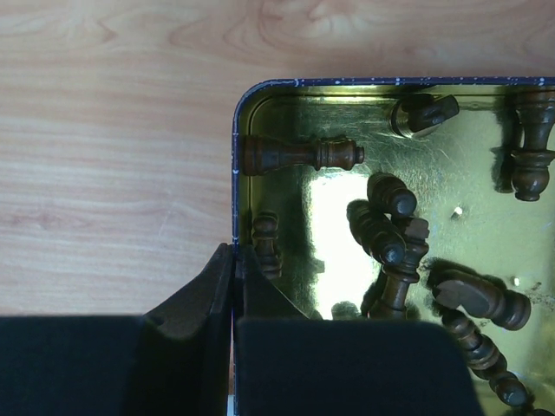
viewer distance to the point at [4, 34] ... 0.163 m
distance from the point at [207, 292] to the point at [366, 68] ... 0.121 m
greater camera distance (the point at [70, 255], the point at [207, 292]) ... the point at [70, 255]
